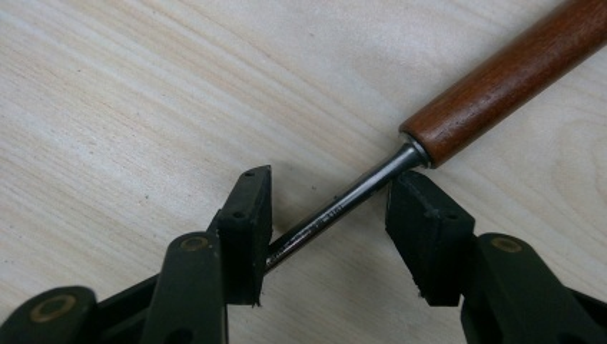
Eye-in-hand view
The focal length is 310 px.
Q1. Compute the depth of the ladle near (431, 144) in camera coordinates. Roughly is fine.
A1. That's 9 centimetres.

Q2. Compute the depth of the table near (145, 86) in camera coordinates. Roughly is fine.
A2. That's 11 centimetres.

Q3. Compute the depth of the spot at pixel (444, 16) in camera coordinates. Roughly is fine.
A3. That's 11 centimetres.

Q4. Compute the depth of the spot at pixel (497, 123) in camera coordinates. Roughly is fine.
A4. That's 10 centimetres.

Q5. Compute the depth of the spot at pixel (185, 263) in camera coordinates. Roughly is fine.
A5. That's 6 centimetres.

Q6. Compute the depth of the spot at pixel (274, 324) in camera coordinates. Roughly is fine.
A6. That's 12 centimetres.

